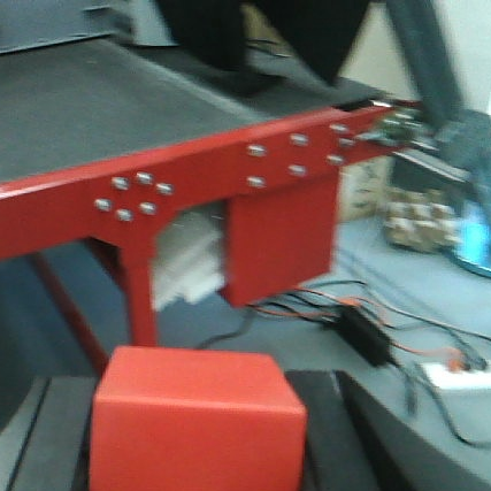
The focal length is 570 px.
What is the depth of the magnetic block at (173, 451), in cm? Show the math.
True size: about 3.5 cm
Edges: (89, 447), (303, 458)
Size in pixels = sqrt((303 - 89)^2 + (458 - 447)^2) = 214 px
Depth = focal length * true size / size in pixels = 570 * 3.5 / 214 = 9.3 cm
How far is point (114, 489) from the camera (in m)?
0.094
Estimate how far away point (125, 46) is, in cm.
133.3
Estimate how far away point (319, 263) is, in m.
1.074
